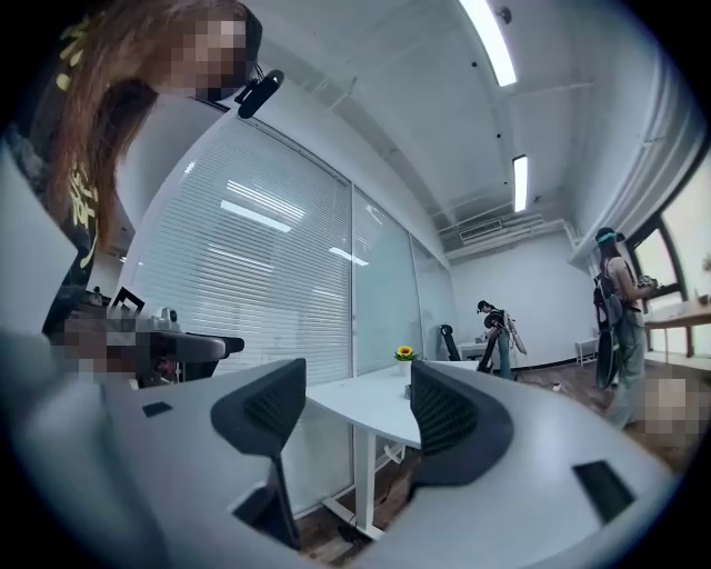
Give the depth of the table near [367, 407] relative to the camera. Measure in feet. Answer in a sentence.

The z-distance from the camera to the table near [367, 407] is 1.7 feet.

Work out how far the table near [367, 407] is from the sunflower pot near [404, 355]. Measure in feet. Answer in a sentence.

The actual distance between the table near [367, 407] and the sunflower pot near [404, 355] is close to 1.7 feet.

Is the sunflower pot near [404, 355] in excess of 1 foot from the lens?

Yes.

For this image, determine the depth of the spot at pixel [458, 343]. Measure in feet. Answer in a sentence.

The camera is separated from the spot at pixel [458, 343] by 10.5 feet.

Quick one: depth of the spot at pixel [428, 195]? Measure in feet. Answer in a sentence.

The photo places the spot at pixel [428, 195] at a depth of 9.5 feet.

